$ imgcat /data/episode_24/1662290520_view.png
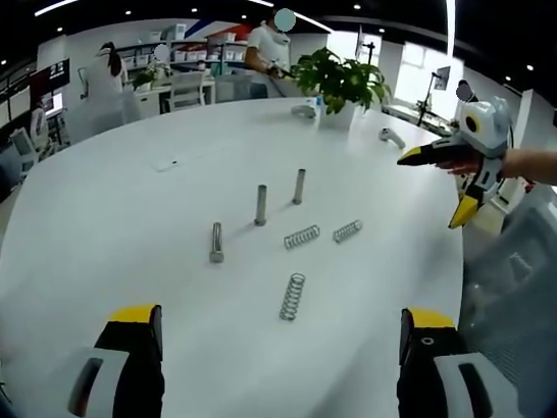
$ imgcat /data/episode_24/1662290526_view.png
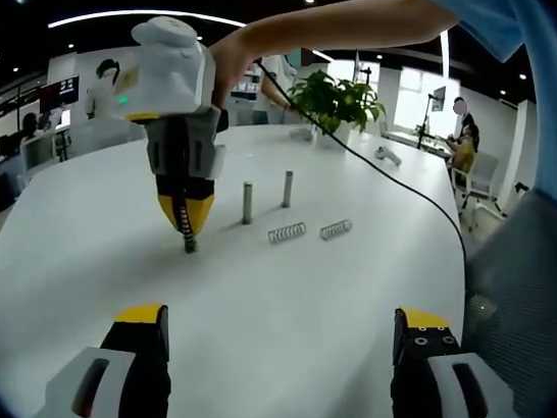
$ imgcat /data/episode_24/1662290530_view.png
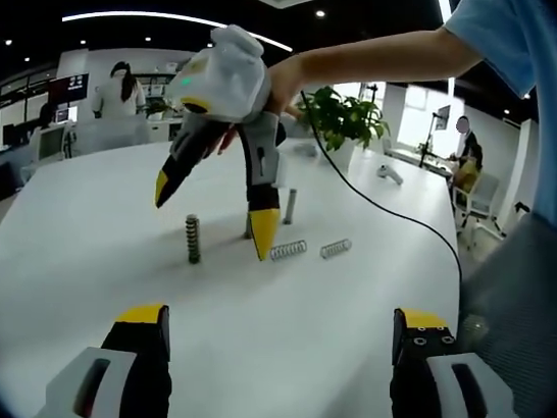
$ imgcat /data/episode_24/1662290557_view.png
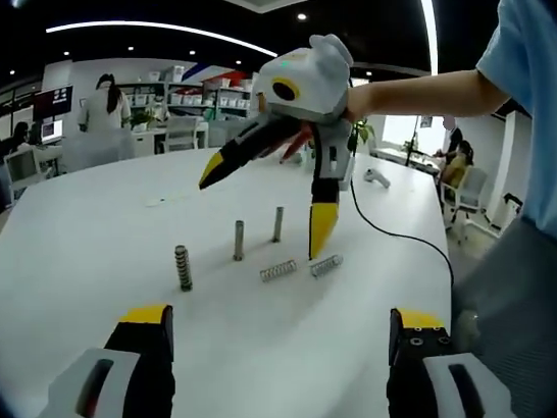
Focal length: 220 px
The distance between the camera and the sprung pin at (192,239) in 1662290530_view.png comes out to 22 cm.
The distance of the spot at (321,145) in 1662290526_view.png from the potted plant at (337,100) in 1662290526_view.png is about 20 cm.
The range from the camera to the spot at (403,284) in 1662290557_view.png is 27 cm.
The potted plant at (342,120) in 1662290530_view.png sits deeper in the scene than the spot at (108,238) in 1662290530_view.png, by 52 cm.
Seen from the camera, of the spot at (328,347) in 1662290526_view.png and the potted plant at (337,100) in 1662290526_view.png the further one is the potted plant at (337,100) in 1662290526_view.png.
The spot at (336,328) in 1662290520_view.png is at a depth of 18 cm.
